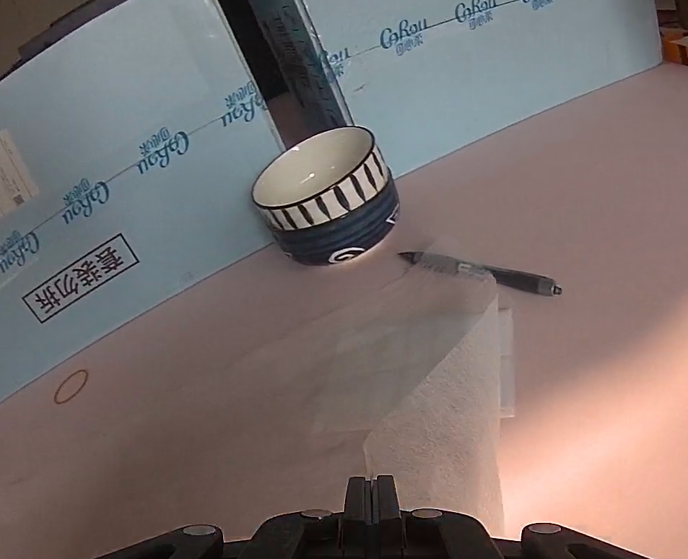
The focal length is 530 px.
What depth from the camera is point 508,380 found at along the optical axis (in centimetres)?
28.7

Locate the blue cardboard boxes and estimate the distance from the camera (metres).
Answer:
[92, 166], 0.453 metres

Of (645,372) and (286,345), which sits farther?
(286,345)

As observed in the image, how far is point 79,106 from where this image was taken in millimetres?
424

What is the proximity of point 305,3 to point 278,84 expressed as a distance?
257 millimetres

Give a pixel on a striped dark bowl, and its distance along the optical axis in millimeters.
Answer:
[326, 195], 398 millimeters

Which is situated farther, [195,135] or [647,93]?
[647,93]

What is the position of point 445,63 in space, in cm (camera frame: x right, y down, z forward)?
(10.0, -22.3, 51.7)

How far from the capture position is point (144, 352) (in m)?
0.465

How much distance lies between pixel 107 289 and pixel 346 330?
274 millimetres

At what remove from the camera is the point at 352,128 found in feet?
1.506

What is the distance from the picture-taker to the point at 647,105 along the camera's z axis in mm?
518

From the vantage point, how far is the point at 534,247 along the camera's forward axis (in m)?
0.377

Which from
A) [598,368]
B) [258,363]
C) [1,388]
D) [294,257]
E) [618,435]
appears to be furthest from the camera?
[1,388]

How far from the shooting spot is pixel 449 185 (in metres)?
0.502

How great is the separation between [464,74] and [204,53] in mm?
262

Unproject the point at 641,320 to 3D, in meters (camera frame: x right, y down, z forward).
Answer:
(0.174, 0.019, 0.283)

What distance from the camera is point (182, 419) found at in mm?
366

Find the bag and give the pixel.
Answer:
(438, 397)

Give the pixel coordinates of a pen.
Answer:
(474,269)

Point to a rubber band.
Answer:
[70,386]

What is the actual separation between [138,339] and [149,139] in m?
0.188
